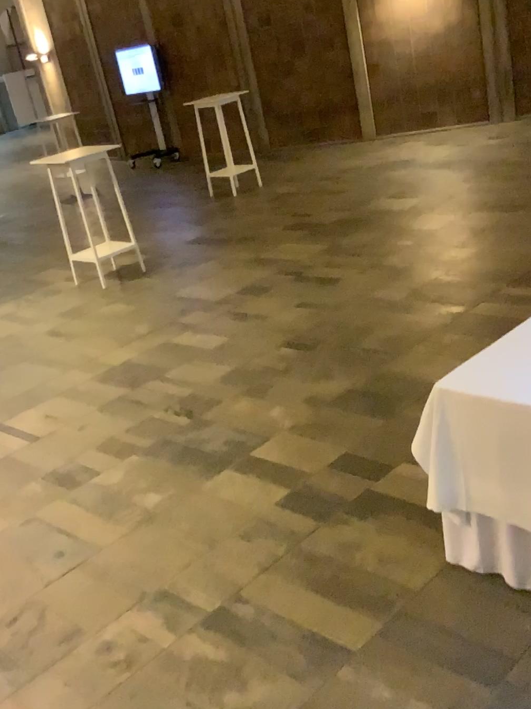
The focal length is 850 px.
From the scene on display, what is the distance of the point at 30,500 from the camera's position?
4.26 meters

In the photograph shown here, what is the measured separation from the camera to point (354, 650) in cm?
277

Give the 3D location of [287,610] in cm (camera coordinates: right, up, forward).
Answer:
(8, -93, 304)

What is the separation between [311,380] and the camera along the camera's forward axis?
4.87m

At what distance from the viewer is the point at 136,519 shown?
3860 mm

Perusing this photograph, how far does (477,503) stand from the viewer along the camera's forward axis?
9.34 feet

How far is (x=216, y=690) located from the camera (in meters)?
2.74

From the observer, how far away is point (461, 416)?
2.74 m

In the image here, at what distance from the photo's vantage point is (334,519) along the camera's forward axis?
11.6 ft

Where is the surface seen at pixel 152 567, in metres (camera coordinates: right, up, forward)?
(-0.46, -0.87, 3.48)

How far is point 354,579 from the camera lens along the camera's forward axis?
3.13 meters

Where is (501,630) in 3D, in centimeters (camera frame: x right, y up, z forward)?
(77, -90, 271)
